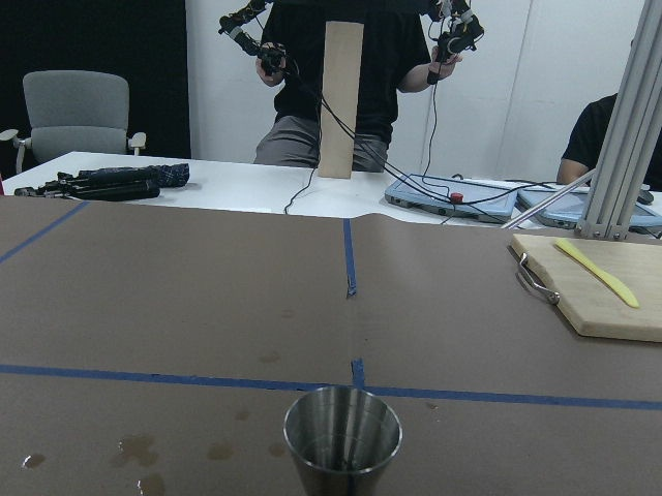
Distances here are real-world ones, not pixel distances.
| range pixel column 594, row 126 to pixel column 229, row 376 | 1.73 m |
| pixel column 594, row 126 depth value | 1.69 m |
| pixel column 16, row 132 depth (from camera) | 2.04 m |
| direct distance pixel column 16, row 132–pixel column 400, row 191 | 1.78 m |
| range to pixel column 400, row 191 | 1.17 m |
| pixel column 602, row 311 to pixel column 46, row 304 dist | 0.56 m |
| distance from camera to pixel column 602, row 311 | 0.50 m |
